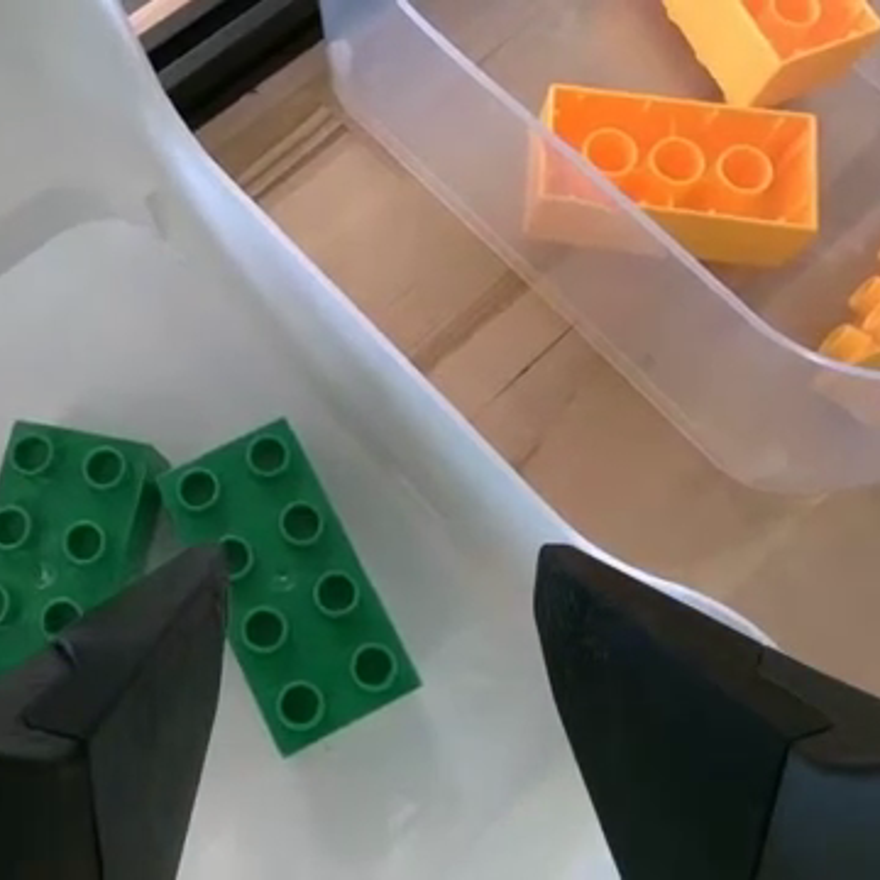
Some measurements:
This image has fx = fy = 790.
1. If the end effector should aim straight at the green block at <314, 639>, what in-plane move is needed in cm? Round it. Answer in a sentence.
Pointing the fingers straight at the green block at <314, 639> calls for a shift of 1cm left and 4cm down.
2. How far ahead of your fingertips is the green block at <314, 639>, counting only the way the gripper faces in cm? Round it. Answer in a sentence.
Along the tool axis, the green block at <314, 639> sits beyond the tool tip by 4cm.
